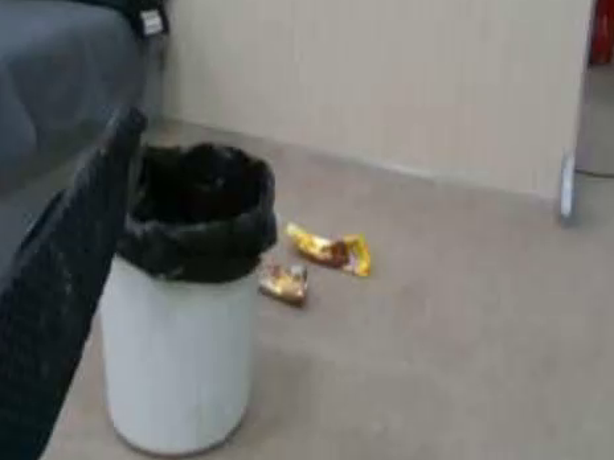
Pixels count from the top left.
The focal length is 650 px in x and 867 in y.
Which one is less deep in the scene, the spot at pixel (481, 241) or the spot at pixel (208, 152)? the spot at pixel (208, 152)
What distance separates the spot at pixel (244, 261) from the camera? about 0.822 m
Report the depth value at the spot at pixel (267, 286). about 1.241 m
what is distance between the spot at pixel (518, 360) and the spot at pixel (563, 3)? about 0.848 m
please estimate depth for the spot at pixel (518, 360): about 1.128 m
